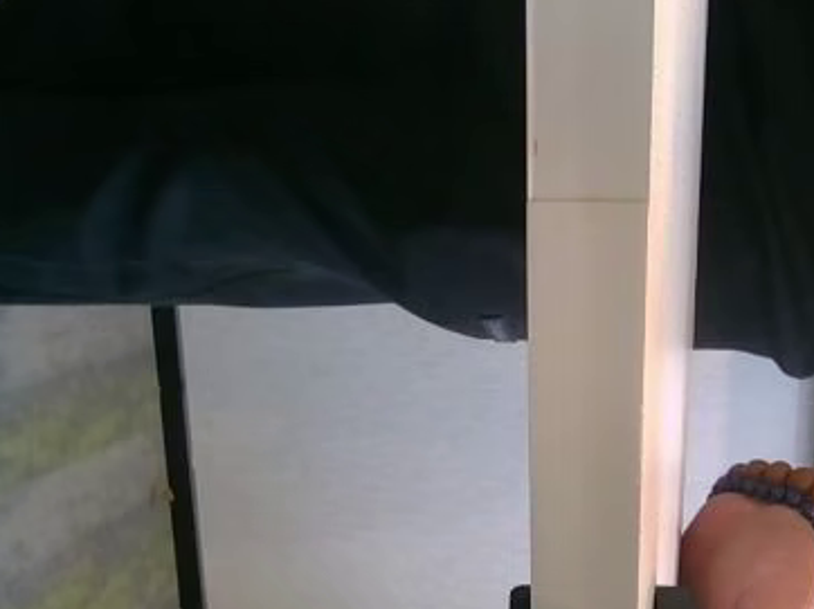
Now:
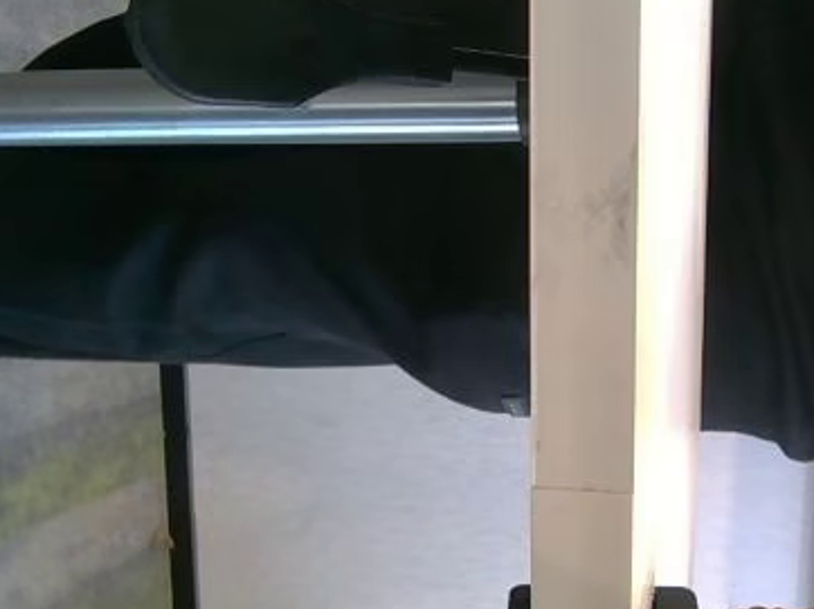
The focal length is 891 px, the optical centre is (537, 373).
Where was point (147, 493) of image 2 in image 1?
[144, 447]
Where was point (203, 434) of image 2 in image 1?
[199, 387]
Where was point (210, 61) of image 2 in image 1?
moved
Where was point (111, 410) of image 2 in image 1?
[105, 364]
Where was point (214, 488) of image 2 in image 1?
[212, 440]
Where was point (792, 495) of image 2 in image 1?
[786, 434]
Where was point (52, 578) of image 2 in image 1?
[54, 531]
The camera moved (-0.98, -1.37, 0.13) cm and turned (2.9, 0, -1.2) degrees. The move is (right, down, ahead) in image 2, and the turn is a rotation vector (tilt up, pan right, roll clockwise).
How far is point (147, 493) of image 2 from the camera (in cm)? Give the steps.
Match in image 1: (144, 447)
Lens distortion: small
With the camera's turn undone = (144, 447) rotated by (-2.9, 0, 1.2) degrees = (140, 484)
Parallax in y = 484 - 493 = -9 px, too small to triangulate
Depth by eye ≈ 129.7 cm
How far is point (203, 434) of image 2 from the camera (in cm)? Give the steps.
Match in image 1: (199, 387)
Lens distortion: small
With the camera's turn undone = (199, 387) rotated by (-2.9, 0, 1.2) degrees = (198, 425)
Parallax in y = 425 - 434 = -9 px, too small to triangulate
Depth by eye ≈ 133.0 cm
